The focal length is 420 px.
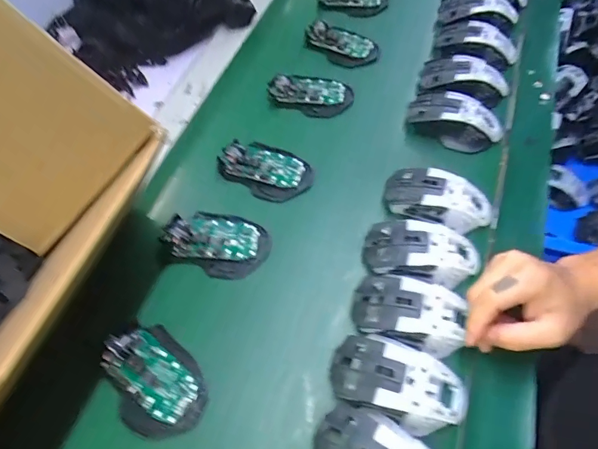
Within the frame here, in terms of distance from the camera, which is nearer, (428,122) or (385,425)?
(385,425)

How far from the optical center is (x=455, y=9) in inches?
24.22

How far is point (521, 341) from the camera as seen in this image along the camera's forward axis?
345 millimetres

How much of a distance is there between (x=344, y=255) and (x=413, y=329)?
14.4 centimetres

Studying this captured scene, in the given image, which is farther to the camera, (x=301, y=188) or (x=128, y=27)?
(x=128, y=27)

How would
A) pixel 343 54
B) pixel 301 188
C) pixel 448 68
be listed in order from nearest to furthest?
pixel 301 188, pixel 448 68, pixel 343 54

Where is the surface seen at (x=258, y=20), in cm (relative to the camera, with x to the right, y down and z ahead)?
(-6.3, -31.9, 65.0)

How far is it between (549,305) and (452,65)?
1.134 feet

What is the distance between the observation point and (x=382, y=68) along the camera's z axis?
0.63 meters

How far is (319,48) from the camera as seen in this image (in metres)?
0.62

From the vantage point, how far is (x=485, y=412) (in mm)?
383

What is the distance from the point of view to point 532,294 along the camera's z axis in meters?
0.34

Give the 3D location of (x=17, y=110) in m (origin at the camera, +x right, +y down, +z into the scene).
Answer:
(-0.216, -0.088, 0.318)

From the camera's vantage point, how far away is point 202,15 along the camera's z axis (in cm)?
64.3

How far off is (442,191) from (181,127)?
345mm

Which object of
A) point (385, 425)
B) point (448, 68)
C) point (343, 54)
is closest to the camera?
point (385, 425)

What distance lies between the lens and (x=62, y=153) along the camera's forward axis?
0.34m

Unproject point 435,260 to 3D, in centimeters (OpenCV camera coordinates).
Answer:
(13.2, 3.4, 40.3)

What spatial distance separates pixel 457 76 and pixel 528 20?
27.4 centimetres

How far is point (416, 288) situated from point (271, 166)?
0.743 feet

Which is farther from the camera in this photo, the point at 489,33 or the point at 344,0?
the point at 344,0

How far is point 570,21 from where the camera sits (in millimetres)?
735

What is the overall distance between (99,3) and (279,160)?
364 mm
